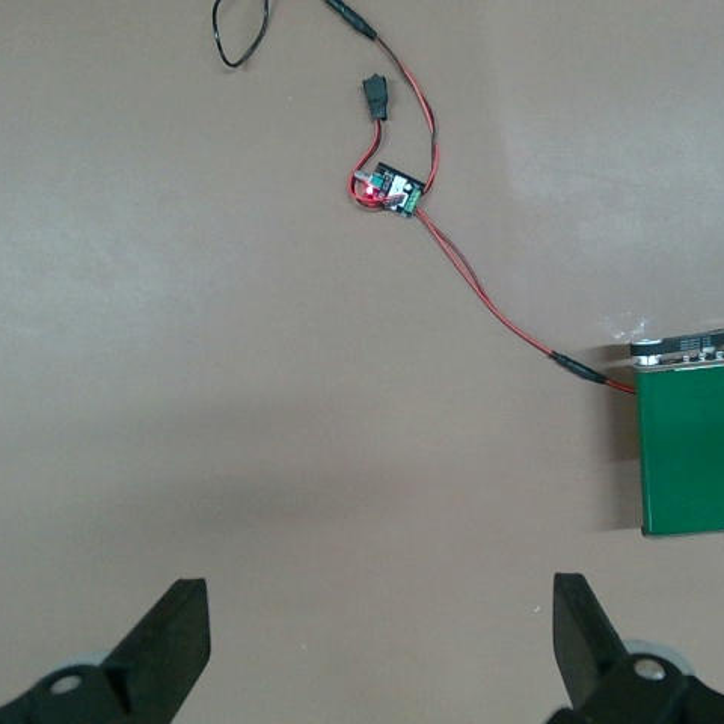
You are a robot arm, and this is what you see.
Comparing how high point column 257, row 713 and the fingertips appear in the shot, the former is lower.
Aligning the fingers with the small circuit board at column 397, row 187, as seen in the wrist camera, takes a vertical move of 196 millimeters up.
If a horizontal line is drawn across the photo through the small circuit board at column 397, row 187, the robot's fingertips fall below it.
